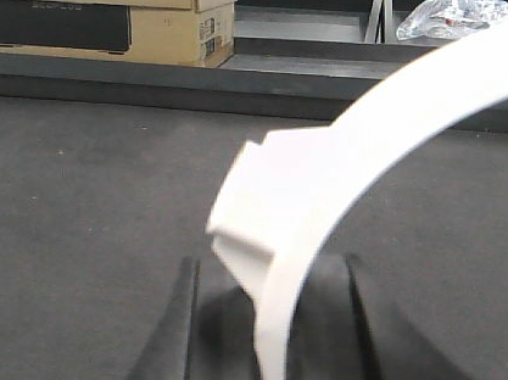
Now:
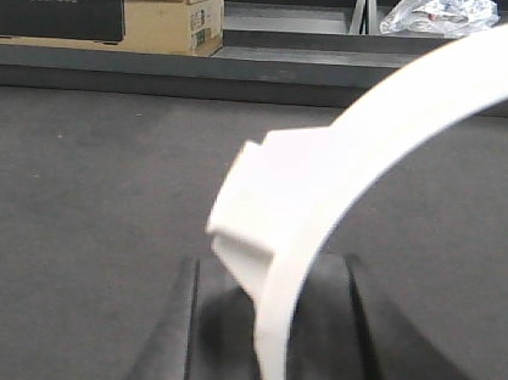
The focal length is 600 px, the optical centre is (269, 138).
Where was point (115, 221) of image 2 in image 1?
[115, 248]
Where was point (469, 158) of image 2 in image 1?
[496, 181]
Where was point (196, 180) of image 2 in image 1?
[204, 203]
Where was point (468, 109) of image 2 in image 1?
on the gripper
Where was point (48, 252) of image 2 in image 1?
[42, 284]
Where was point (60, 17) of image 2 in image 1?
[63, 25]
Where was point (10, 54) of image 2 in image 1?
[11, 63]
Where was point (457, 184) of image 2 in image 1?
[484, 210]
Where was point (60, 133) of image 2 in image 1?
[61, 148]
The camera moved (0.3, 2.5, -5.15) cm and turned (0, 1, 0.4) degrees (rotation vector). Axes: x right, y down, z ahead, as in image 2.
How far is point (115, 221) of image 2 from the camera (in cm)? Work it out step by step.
Match in image 1: (115, 248)
Lens distortion: small
Without the rotation = (115, 248) rotated by (0, -1, -0.4) degrees = (105, 250)
Disparity in y = 250 − 221 = 29 px
Pixels from centre = 250 − 138 = 112 px
Depth = (focal length × move down − pixels from centre × move ahead) ÷ disparity = (600 × 2.5 − 112 × (-5.15)) ÷ 29 = (1500 − (-576.8)) ÷ 29 = 2076.8 ÷ 29 = 71.6 cm
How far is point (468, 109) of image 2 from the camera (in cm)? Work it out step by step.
Match in image 1: it moves with the camera, so can't triangulate
Depth by eye ≈ 8.9 cm
